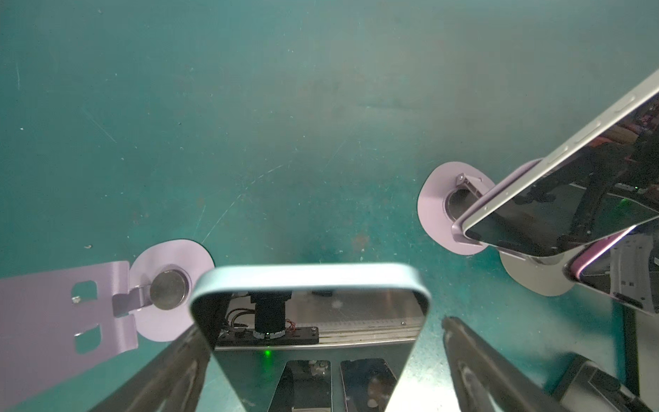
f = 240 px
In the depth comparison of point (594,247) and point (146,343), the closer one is point (594,247).
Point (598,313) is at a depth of 230 mm.
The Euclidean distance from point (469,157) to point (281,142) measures 196 mm.
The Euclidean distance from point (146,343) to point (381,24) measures 386 mm.
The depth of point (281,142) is 242 mm.
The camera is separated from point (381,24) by 263 mm.
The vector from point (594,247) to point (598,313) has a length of 125 mm.
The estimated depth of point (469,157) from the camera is 246 mm.
